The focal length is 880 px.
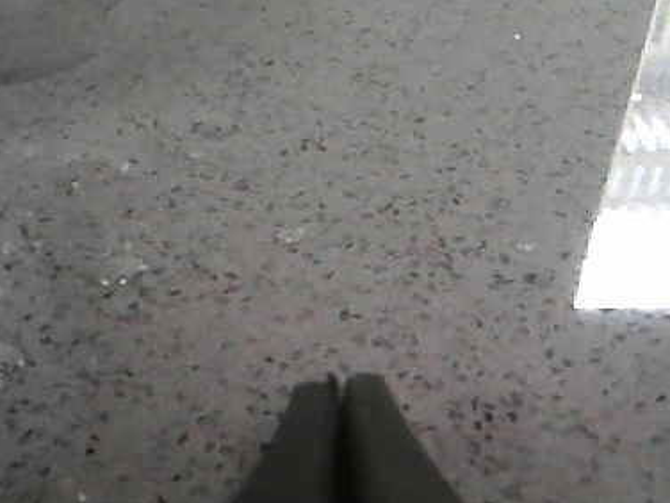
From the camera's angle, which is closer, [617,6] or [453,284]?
[453,284]

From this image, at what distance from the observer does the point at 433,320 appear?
18.5cm

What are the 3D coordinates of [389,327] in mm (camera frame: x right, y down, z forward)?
(11, 16, 183)

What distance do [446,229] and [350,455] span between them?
0.396 ft

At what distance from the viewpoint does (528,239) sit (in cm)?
20.8

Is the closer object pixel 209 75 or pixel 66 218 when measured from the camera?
pixel 66 218

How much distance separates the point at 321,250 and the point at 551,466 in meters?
0.070

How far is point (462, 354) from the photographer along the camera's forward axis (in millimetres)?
179

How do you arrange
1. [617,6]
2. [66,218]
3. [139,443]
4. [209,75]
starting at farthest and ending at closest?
[617,6] → [209,75] → [66,218] → [139,443]

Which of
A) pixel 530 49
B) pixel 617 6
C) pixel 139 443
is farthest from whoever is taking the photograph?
pixel 617 6

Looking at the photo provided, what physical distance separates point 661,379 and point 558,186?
6.4cm

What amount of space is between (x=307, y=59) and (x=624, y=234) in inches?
4.36

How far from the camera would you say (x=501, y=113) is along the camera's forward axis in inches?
9.90

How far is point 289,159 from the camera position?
227 mm

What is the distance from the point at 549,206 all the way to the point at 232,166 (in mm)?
81

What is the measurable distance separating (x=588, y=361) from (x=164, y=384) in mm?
85

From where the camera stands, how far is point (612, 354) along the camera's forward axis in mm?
182

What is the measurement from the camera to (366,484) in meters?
0.087

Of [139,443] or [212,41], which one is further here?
[212,41]

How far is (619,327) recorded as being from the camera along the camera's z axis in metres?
0.188

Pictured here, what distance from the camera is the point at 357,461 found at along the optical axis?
0.092 m

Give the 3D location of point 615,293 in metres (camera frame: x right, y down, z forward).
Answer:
(0.062, 0.009, 0.196)

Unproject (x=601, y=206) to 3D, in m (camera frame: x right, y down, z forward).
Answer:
(0.067, -0.011, 0.221)
